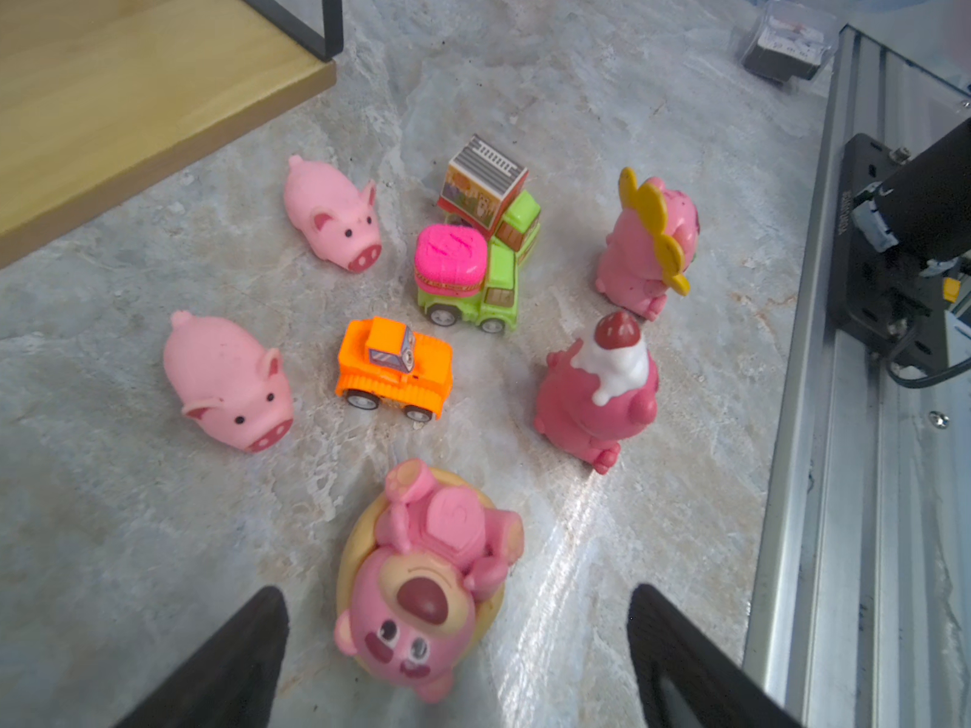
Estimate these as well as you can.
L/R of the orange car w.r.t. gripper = Left
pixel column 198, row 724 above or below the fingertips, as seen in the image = Below
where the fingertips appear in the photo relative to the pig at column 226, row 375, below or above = Below
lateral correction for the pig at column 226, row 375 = Left
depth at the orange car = 5.7 inches
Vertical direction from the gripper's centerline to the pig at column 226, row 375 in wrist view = Up
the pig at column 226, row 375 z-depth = 5.2 inches
